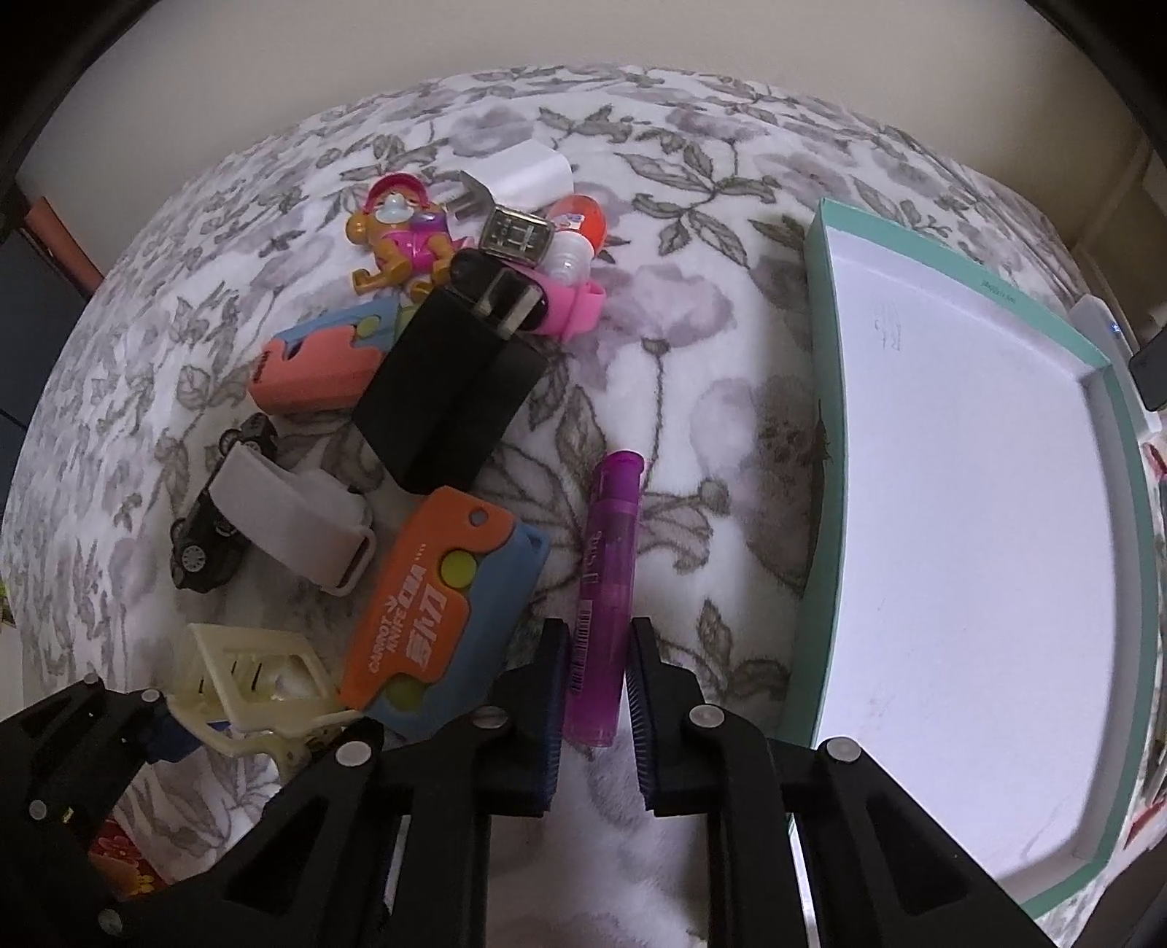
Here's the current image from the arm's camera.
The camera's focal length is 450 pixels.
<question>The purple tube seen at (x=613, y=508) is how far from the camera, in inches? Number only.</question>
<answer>4.9</answer>
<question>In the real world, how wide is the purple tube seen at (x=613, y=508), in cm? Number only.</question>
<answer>1.4</answer>
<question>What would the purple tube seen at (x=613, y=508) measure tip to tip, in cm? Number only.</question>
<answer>8.3</answer>
